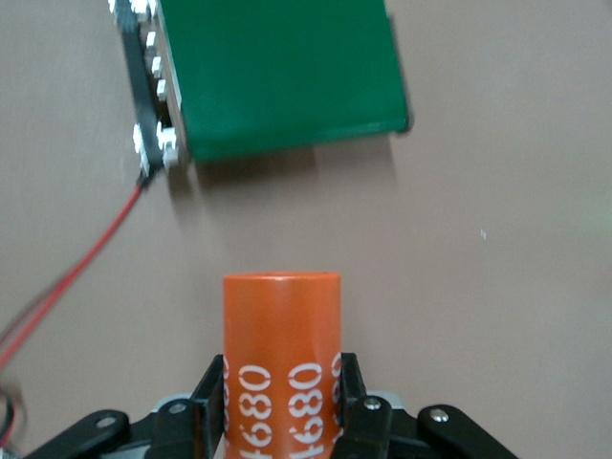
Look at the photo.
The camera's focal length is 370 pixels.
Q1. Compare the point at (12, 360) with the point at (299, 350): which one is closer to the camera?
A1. the point at (299, 350)

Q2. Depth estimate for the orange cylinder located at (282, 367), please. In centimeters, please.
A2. 11.9 cm

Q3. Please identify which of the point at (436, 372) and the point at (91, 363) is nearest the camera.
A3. the point at (91, 363)

